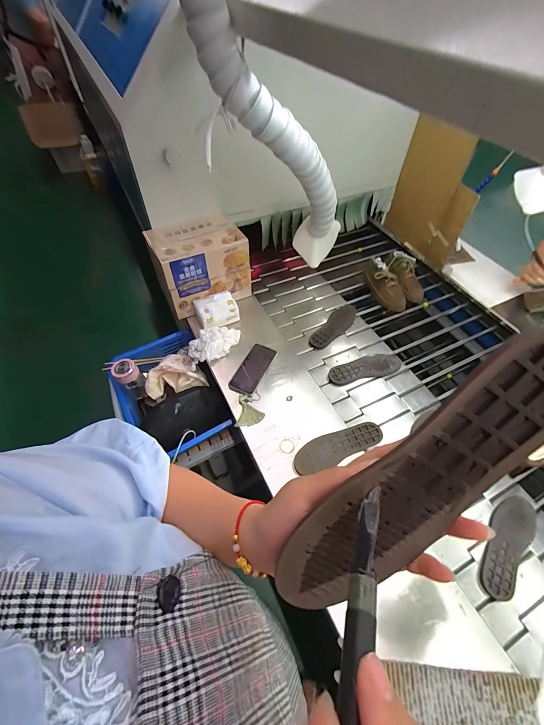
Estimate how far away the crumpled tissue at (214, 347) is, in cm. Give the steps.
Opposite edges: (187, 349), (239, 339)
Actual size parallel to the image plane ≈ 15.8 cm
Size in the image = √((239 − 187)² + (349 − 339)²) = 53 px
Focal length ≈ 310 px
Depth = focal length × actual size / size in the image = 310 × 15.8 / 53 = 92.4 cm
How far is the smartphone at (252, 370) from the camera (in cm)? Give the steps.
Opposite edges: (267, 347), (238, 393)
Actual size parallel to the image plane ≈ 15.8 cm
Size in the image = √((267 − 238)² + (393 − 347)²) = 54 px
Depth = focal length × actual size / size in the image = 310 × 15.8 / 54 = 90.7 cm
